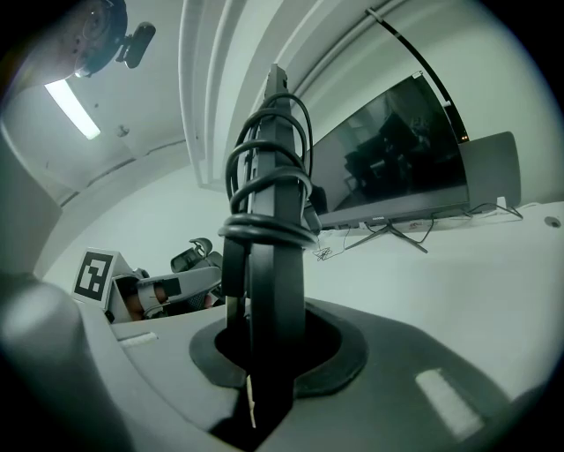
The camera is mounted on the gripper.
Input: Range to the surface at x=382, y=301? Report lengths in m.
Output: The camera is 0.26 m from the surface at x=382, y=301.
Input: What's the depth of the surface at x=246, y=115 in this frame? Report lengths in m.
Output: Estimated at 1.01 m.
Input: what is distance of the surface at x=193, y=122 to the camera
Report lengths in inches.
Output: The camera is 32 in from the surface at x=193, y=122.
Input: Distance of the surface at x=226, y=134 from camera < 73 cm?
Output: Nope.
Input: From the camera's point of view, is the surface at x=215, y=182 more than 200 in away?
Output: Nope.
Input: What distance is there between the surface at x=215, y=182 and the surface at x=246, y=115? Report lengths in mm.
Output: Approximately 1463 mm.
